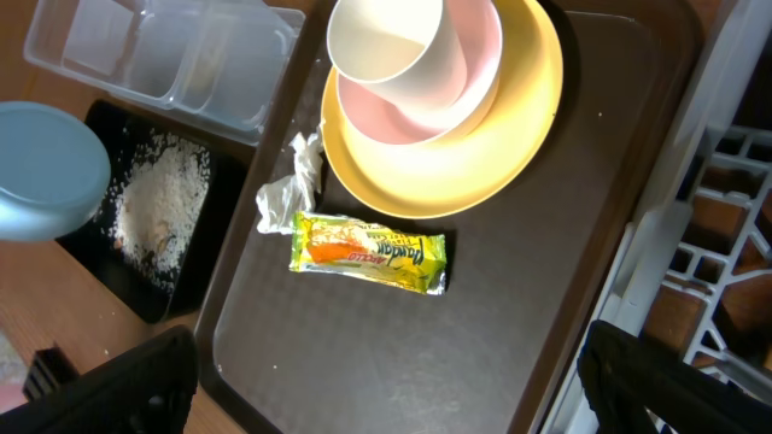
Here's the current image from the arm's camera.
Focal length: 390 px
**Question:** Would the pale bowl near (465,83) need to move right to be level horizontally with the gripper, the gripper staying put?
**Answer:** No.

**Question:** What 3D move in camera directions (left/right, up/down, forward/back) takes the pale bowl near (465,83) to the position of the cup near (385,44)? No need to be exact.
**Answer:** Left: 2 in; up: 1 in; back: 1 in.

